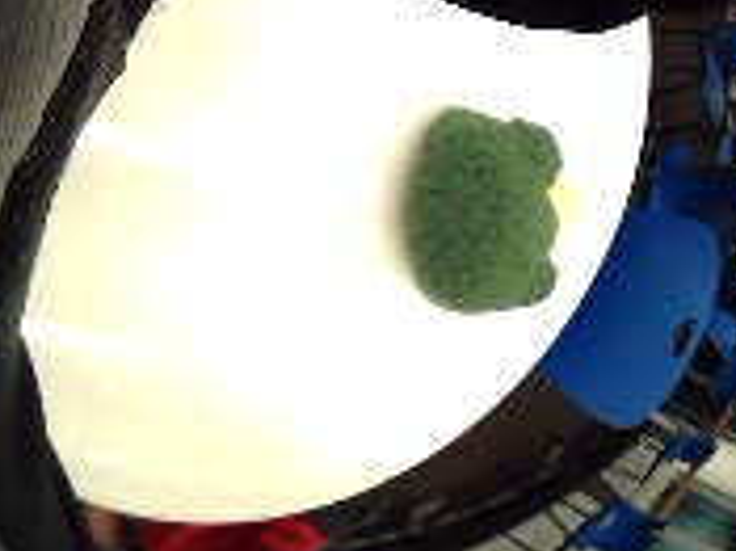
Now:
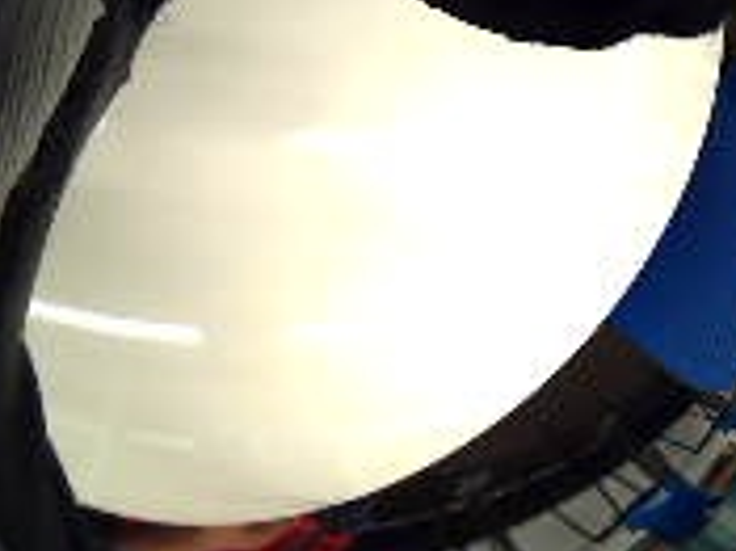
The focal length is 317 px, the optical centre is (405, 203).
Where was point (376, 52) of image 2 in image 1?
[397, 315]
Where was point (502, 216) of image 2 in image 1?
[442, 361]
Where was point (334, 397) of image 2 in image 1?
[363, 437]
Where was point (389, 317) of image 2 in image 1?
[391, 403]
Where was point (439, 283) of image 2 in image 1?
[413, 389]
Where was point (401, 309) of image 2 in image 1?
[397, 399]
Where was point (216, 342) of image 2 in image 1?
[320, 420]
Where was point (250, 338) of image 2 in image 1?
[335, 417]
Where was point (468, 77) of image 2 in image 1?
[432, 315]
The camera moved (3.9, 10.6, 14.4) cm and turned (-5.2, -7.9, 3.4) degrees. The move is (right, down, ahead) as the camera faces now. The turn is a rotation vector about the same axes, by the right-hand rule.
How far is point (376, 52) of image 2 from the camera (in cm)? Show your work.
Same point in image 1: (397, 315)
Lens distortion: too large to triangulate
Depth ≈ 8.8 cm
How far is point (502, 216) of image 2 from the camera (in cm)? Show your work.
Same point in image 1: (442, 361)
Lens distortion: too large to triangulate
Depth ≈ 12.0 cm
